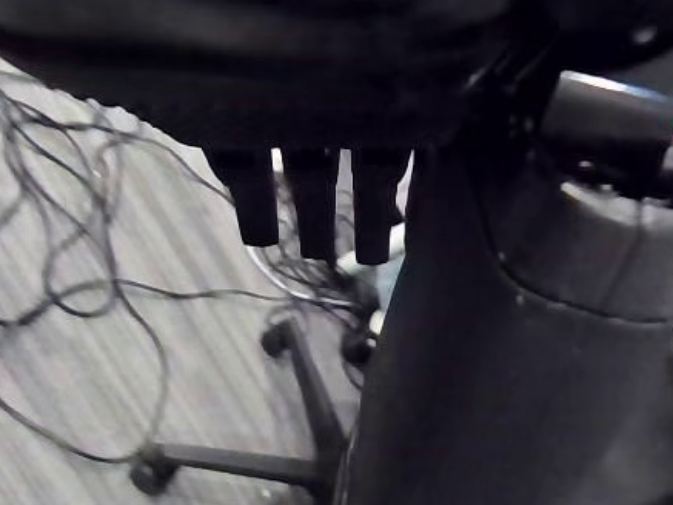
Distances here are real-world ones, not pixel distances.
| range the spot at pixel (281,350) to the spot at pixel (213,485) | 272mm |
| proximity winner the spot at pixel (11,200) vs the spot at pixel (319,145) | the spot at pixel (319,145) |
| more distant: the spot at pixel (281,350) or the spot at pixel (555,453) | the spot at pixel (281,350) |
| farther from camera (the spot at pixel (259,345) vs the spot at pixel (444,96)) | the spot at pixel (259,345) |
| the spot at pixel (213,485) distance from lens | 734mm |
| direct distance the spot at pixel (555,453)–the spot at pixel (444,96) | 47mm |
